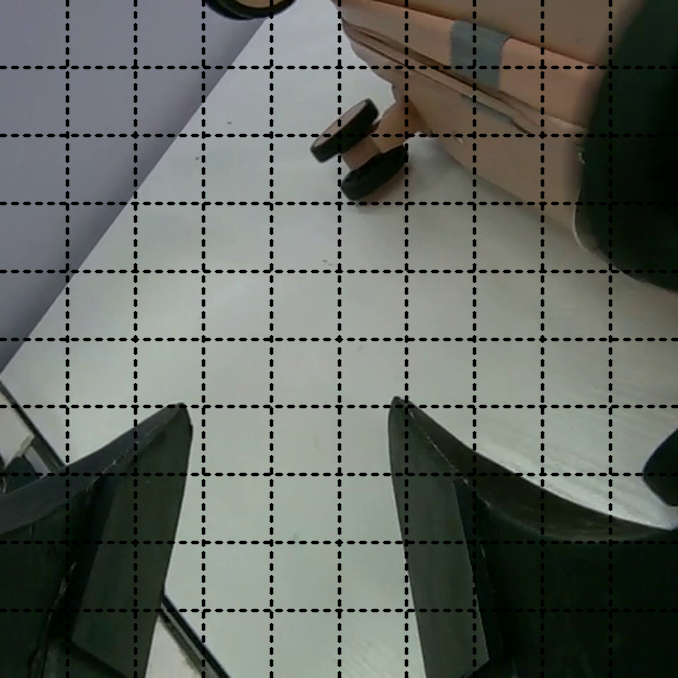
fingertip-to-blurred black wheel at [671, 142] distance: 5 inches.
